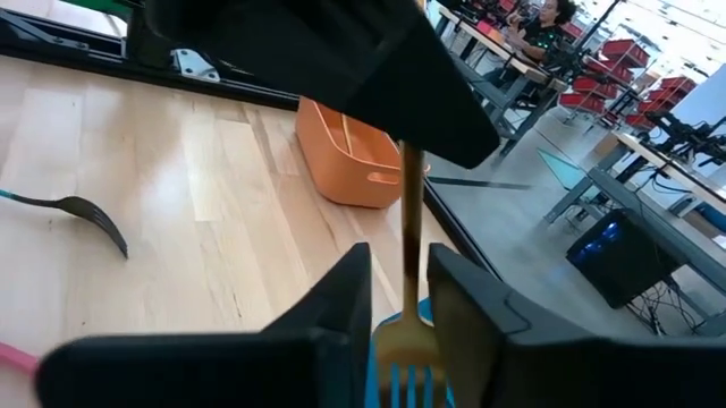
point <464, 66> depth estimate (feet)	11.6
far object point <617, 47> vs point <338, 156>	point <617, 47>
point <338, 156> / point <617, 47> distance (feet)	16.8
camera-to-point <573, 22> distance (feet)	11.2
larger camera distance point <648, 249> or point <506, 28>	point <506, 28>
measured depth of point <709, 44> (feet)	11.9
point <648, 249> → point <506, 28> length (feet)	7.5
